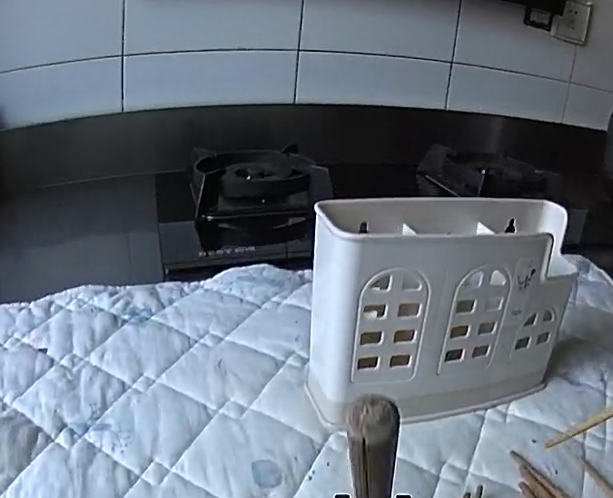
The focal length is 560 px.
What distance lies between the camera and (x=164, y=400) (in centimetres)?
39.1

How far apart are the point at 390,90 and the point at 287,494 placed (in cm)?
95.9

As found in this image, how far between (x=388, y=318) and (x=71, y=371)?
25.8 cm

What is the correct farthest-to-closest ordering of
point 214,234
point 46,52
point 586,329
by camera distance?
point 46,52 > point 214,234 > point 586,329

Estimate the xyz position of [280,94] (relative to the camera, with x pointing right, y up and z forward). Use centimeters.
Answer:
(-5.6, 30.4, 106.7)

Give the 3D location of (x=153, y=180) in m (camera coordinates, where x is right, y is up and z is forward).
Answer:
(-0.273, 0.130, 0.977)

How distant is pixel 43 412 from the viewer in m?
0.371

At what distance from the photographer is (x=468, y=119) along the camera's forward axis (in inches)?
45.71

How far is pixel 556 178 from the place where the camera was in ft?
3.092

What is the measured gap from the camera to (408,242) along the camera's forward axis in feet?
1.045

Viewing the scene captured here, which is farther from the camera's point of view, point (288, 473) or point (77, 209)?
point (77, 209)

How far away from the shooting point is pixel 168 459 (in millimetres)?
335

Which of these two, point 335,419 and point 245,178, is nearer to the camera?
point 335,419

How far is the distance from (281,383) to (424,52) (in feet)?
2.946

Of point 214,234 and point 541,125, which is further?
point 541,125

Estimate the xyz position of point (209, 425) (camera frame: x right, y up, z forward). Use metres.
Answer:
(-0.068, -0.118, 0.366)

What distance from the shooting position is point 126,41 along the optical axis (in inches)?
37.35

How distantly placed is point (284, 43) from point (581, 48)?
0.705m

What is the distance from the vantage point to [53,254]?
0.690m

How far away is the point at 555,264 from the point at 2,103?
0.965 meters

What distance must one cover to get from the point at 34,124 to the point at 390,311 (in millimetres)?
854

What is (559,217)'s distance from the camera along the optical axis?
403mm

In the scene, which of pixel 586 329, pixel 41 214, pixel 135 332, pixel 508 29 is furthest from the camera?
pixel 508 29
